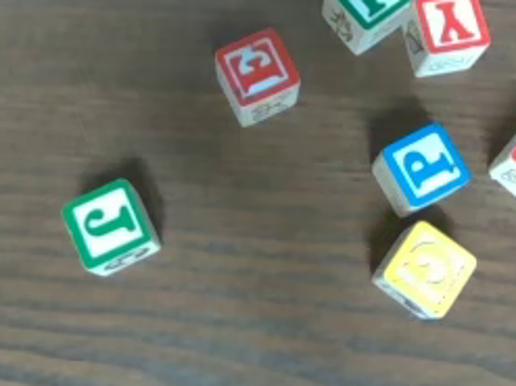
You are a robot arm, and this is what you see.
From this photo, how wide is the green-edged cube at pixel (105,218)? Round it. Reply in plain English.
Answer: Something like 3 centimeters.
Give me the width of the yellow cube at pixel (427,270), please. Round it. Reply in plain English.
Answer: Around 3 centimeters, I'd say.
